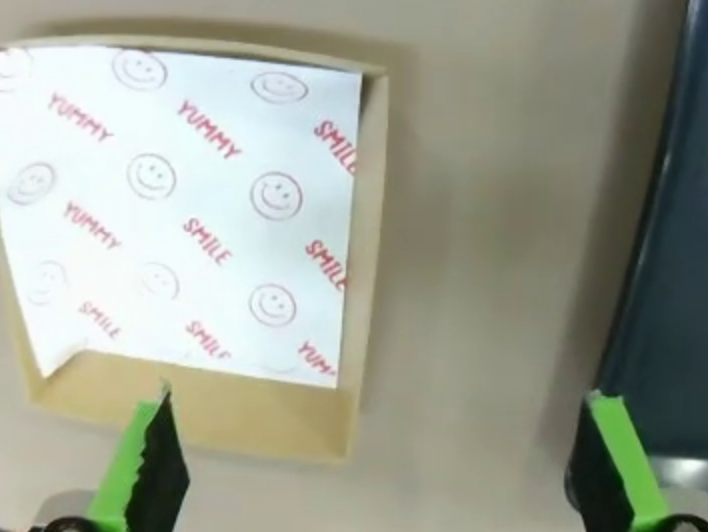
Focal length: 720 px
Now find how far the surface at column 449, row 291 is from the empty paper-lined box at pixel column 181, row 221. 10.0 cm
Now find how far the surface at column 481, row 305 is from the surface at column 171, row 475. 15.6 cm
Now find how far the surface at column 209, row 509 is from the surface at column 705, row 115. 26.8 cm
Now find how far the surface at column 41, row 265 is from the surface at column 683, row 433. 26.0 cm
